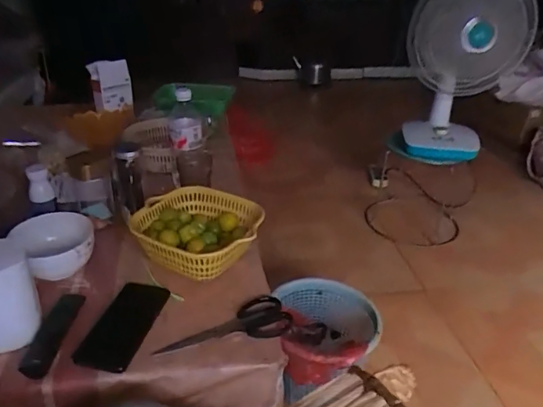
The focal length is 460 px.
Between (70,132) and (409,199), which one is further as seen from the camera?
(409,199)

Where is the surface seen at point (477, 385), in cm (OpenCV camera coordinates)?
(47.7, 42.4, 110.4)

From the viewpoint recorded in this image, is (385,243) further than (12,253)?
Yes

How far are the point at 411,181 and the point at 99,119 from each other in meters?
1.197

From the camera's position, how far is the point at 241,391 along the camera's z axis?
61.6 cm

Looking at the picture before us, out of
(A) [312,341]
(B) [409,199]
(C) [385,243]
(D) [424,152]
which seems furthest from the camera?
(B) [409,199]

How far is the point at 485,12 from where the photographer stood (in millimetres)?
1235

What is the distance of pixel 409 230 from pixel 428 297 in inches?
14.44

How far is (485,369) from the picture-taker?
114.3 centimetres

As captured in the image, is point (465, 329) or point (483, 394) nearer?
point (483, 394)

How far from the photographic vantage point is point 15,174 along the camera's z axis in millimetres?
893

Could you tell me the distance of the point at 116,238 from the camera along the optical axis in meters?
0.851

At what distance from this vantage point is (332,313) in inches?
42.95

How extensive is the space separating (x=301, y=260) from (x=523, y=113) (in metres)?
1.163

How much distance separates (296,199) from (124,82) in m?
0.776

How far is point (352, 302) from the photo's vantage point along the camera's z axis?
3.519ft

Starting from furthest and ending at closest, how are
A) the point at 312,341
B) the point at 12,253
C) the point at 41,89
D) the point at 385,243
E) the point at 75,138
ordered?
1. the point at 41,89
2. the point at 385,243
3. the point at 75,138
4. the point at 312,341
5. the point at 12,253

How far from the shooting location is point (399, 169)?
6.055ft

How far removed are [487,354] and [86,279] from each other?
0.980 m

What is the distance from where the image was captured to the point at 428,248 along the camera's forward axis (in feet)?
5.257

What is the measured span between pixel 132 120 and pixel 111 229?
42.7cm

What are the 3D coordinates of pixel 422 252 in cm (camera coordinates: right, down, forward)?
(50.8, 16.6, 158.9)

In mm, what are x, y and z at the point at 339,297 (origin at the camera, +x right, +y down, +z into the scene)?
(157, 219, 1076)
